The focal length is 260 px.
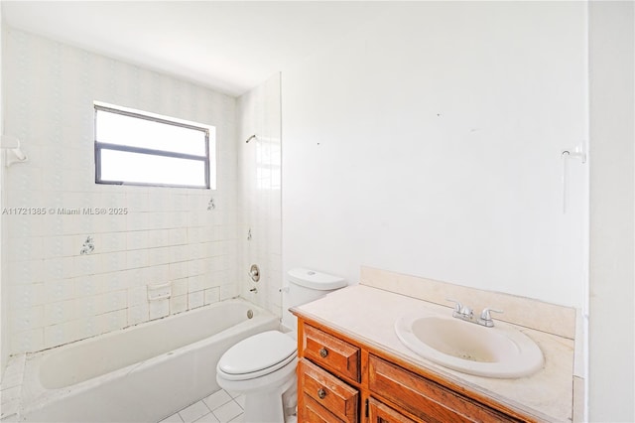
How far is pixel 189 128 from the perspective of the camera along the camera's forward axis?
2.58 metres

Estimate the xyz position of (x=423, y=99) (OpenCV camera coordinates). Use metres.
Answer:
(0.55, -0.58, 1.36)

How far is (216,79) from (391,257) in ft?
7.17

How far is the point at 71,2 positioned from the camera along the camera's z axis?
4.84 ft

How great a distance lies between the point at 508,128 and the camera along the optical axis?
3.61 feet

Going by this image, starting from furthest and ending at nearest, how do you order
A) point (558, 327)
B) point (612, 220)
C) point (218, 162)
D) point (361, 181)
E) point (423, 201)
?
point (218, 162), point (361, 181), point (423, 201), point (558, 327), point (612, 220)

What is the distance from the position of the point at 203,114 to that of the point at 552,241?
276cm

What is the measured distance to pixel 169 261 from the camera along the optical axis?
235cm

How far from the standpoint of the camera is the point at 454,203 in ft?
4.13

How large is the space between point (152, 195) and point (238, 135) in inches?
40.8

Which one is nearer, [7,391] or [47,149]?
[7,391]

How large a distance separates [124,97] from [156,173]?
637 mm

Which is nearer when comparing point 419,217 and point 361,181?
point 419,217

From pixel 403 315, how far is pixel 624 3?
1.08 m

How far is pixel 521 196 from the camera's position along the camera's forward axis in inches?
42.3

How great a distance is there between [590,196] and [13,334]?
2875mm

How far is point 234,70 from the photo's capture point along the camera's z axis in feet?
7.28

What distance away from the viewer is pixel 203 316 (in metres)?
2.48

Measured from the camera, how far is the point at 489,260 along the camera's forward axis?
1.16 m

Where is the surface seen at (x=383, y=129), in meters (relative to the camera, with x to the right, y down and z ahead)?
(0.39, -0.48, 1.52)

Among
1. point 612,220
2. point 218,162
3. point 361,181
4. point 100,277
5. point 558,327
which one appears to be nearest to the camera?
point 612,220

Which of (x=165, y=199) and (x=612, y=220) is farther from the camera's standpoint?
(x=165, y=199)

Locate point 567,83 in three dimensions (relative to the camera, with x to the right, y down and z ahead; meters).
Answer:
(0.93, -0.48, 0.98)
